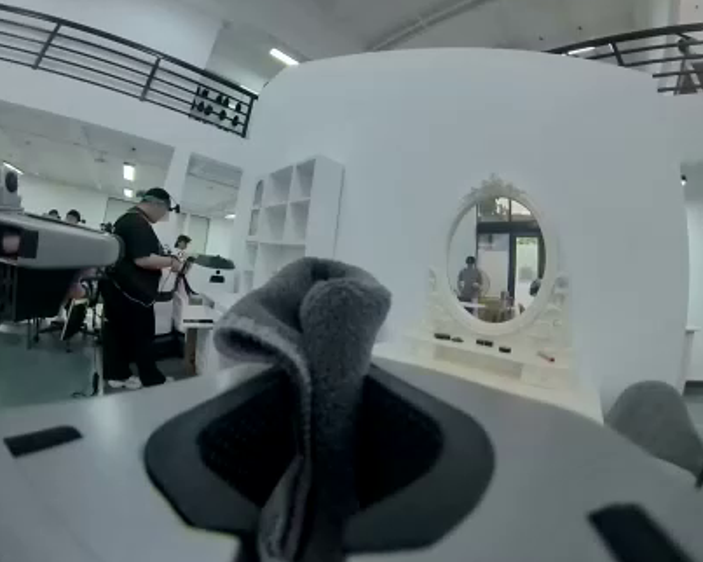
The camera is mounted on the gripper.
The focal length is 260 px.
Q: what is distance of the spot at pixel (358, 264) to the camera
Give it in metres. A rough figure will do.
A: about 1.7 metres
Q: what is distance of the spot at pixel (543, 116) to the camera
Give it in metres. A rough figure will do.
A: about 0.9 metres
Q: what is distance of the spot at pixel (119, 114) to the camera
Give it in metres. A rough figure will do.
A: about 2.0 metres
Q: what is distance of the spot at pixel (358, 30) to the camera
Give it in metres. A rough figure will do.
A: about 3.6 metres
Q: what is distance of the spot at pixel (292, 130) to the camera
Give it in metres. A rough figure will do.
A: about 2.4 metres
